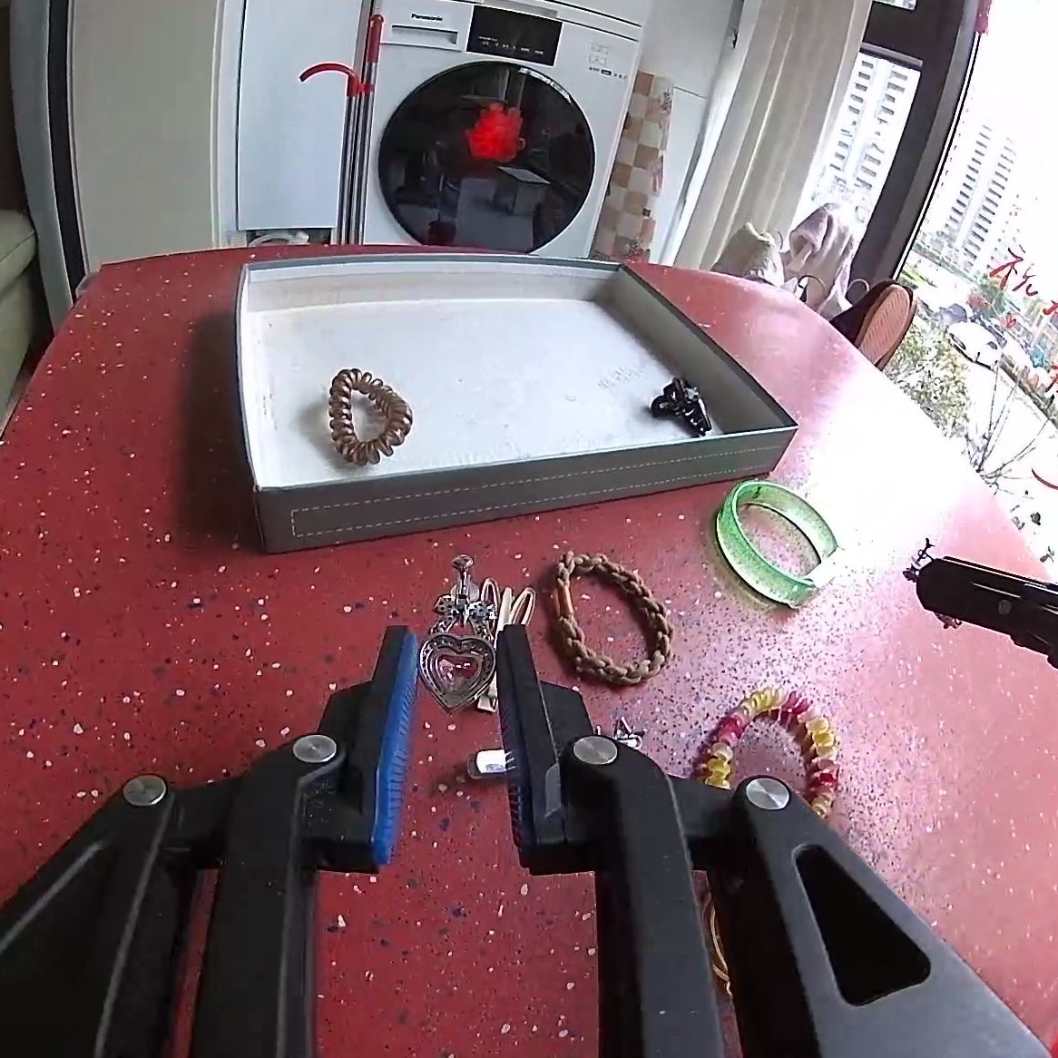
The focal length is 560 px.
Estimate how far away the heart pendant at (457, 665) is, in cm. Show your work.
True size ≈ 1.7 cm
Edge pixels: (457, 636), (457, 709)
Size in pixels = 709 - 636 = 73 px
Depth = focal length · true size / size in pixels = 560 · 1.7 / 73 = 13.0 cm
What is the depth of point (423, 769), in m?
0.163
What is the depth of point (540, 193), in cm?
114.2
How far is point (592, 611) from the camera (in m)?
0.215
